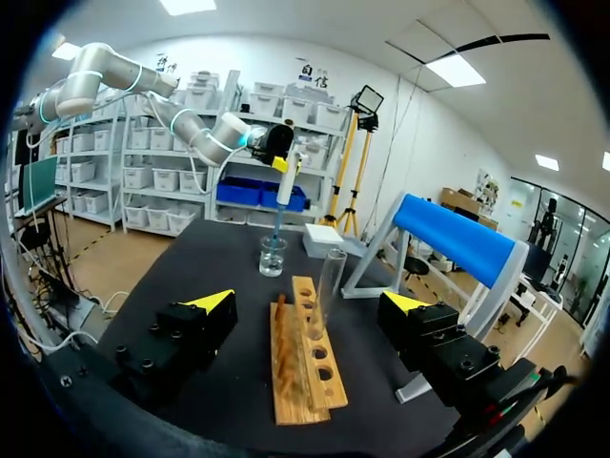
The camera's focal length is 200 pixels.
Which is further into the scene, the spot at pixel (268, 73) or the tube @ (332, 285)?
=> spot at pixel (268, 73)
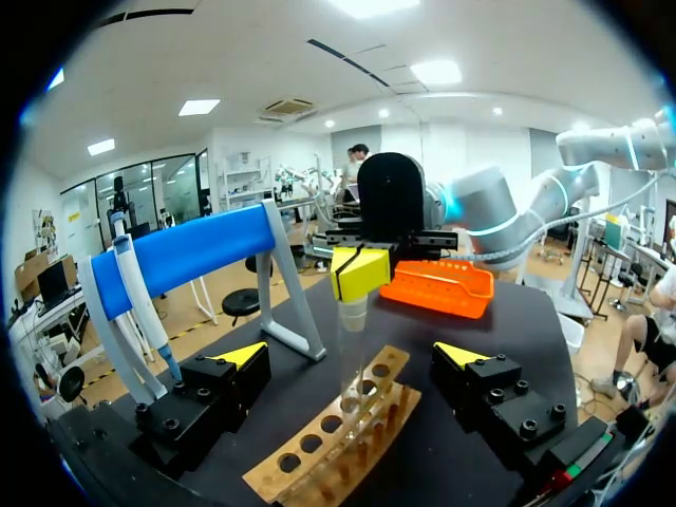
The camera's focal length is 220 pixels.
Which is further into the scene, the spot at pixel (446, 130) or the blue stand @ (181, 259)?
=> spot at pixel (446, 130)
